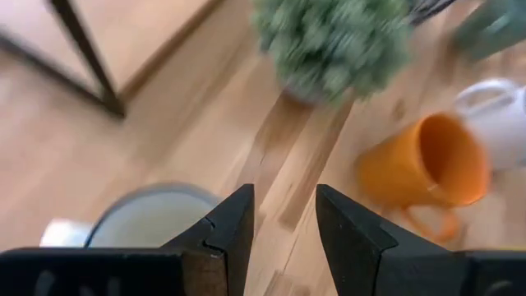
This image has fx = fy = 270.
Operator: Is the handle seen at [501, 85] right of the gripper or left of it?
Robot: Right.
Operator: How far away is the orange mug from the hand's fingertips?
Robot: Around 0.180 metres.
Operator: What depth does the camera see the handle seen at [501, 85] at?
Robot: Around 0.326 metres.
